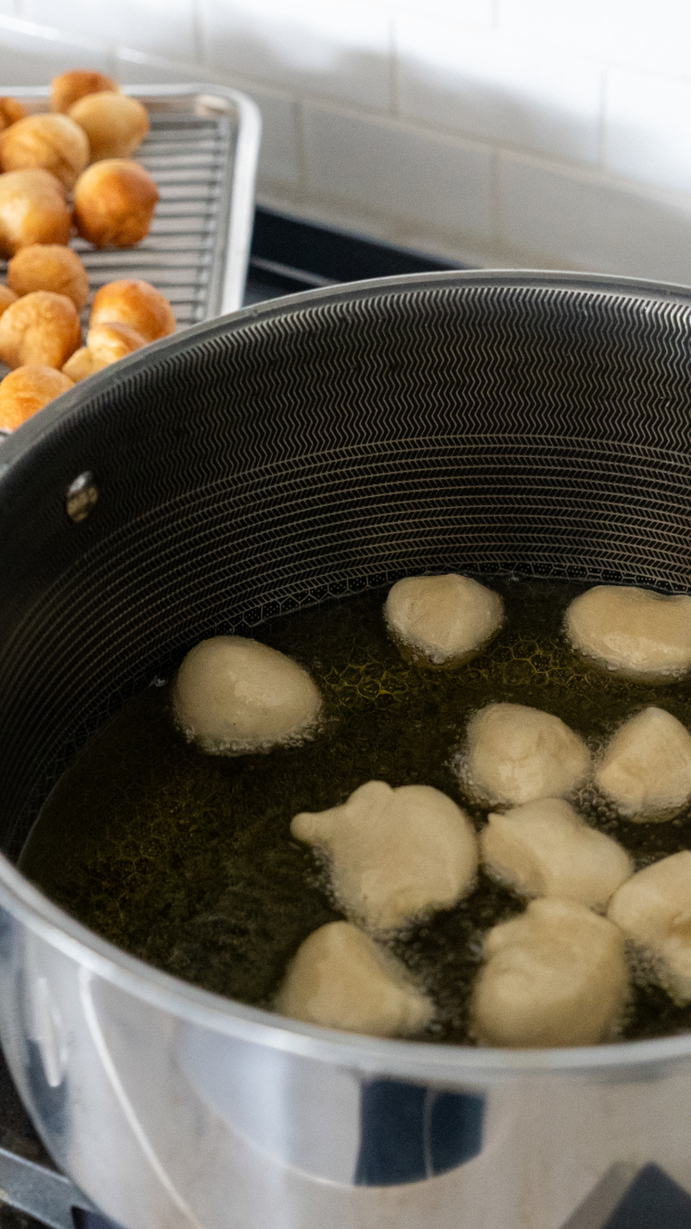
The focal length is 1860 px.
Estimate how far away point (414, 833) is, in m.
0.822
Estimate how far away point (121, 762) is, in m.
0.879
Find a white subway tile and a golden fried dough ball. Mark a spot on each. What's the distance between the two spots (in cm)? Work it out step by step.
White subway tile: at (500, 89), depth ≈ 112.5 cm
Golden fried dough ball: at (114, 203), depth ≈ 111.3 cm
Gap in the image plane ≈ 24.2 cm
Depth gap = 112.5 - 111.3 = 1.2 cm
Distance = √(gap in the image plane² + depth gap²) = √(24.2² + 1.2²) = 24.2 cm
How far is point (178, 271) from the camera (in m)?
1.121
